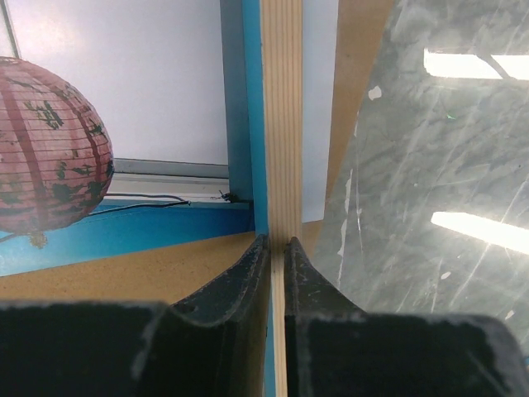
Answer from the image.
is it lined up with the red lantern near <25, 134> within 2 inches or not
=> No
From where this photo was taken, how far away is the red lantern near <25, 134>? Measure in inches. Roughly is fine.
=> Around 5 inches
